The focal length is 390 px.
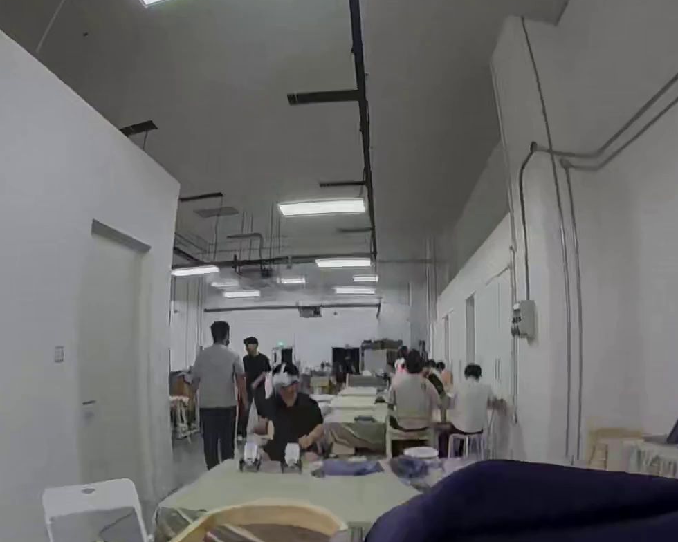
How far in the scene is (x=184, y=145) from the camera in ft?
21.52

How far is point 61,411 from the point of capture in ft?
6.63

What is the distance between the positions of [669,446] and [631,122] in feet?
8.72

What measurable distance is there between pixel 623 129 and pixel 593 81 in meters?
0.80

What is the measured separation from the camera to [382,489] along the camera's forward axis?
6.610ft

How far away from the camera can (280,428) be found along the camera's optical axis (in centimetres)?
305.6

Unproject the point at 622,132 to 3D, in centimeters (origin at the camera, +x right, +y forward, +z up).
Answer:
(243.9, 285.0, 142.2)

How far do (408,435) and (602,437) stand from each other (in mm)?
2170

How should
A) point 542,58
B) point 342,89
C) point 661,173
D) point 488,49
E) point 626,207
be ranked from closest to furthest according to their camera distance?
point 661,173 < point 626,207 < point 542,58 < point 488,49 < point 342,89

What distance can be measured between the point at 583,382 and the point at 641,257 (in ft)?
4.08

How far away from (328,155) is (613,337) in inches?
216.39

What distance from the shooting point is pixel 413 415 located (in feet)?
13.40

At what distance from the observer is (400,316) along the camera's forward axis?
754.6 centimetres

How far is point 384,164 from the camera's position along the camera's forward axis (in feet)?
23.12

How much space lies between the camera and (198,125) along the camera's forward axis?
609.9 cm

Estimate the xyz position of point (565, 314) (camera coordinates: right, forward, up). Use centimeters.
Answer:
(206.1, 320.1, -30.7)

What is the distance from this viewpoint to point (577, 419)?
9.611ft

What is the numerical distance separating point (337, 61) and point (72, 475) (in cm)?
523.9

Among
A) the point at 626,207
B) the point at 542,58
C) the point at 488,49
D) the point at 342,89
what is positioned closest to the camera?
the point at 626,207

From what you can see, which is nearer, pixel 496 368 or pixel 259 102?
pixel 496 368

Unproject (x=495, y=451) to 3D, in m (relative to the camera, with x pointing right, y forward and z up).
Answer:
(1.961, 4.251, -2.192)

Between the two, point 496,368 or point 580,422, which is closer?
point 580,422

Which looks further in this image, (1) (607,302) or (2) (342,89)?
(2) (342,89)
